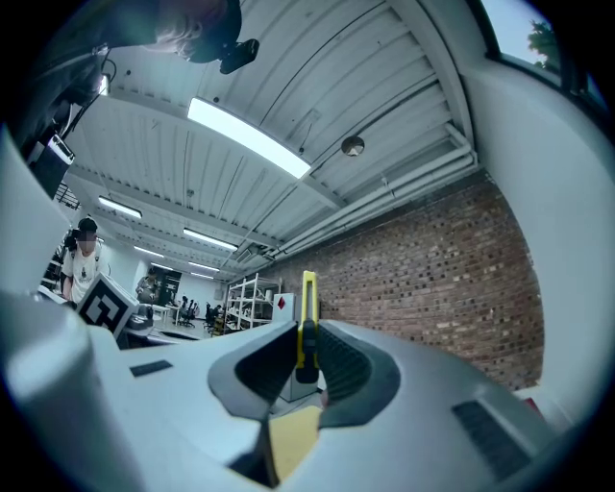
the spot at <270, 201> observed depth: 2.2 m
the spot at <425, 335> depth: 1.1 m
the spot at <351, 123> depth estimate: 1.1 m
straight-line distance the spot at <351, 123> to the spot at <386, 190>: 0.8 m
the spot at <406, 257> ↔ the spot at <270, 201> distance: 2.0 m
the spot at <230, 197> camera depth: 2.1 m
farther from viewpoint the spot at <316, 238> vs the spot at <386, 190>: the spot at <316, 238>
